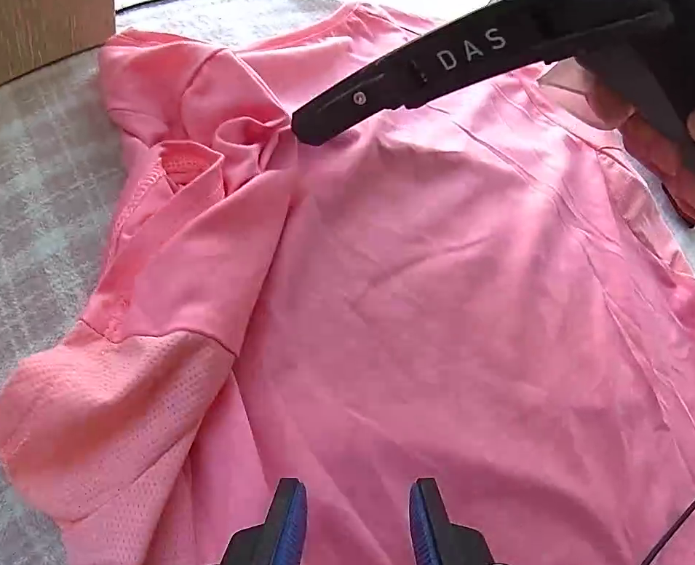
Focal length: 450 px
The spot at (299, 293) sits 16.1cm from the camera.
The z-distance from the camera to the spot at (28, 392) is 10.2cm.
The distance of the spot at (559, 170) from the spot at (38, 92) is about 30.1cm.
